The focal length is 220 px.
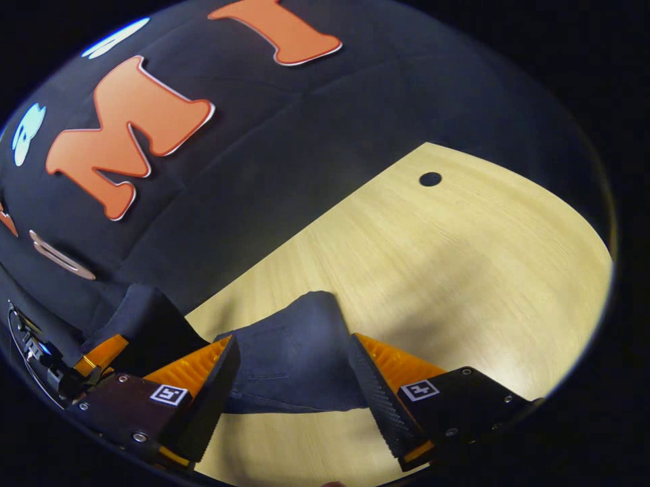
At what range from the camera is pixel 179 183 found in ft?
1.14

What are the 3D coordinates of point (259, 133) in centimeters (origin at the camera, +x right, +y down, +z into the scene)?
(-11.3, -23.8, 34.6)

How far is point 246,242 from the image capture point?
0.52 m

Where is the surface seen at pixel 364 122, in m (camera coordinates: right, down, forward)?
(0.098, -0.295, 0.395)

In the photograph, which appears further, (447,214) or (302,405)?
(447,214)

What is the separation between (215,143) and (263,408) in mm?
532

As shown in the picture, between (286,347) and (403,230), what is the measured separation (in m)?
0.30

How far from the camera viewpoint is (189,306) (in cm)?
62.5

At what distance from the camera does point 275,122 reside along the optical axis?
34.2 cm

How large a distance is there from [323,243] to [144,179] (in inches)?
16.60

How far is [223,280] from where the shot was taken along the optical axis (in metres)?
0.59

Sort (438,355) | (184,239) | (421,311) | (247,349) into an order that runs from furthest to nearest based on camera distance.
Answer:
(184,239) > (247,349) > (421,311) > (438,355)

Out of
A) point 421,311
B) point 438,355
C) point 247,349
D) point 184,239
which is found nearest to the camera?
point 438,355

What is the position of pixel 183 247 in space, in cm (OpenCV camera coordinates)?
(-35.3, 1.1, 45.9)

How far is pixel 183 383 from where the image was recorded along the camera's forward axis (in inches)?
2.65

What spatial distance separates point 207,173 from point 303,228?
0.29m

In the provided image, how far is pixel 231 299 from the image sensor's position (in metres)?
0.55

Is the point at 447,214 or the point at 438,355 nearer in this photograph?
the point at 438,355

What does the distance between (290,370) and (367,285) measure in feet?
0.64

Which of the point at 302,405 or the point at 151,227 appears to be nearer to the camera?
the point at 302,405

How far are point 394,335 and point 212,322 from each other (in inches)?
20.28

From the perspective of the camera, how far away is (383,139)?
44.0 cm

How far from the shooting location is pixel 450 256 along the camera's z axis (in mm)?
291
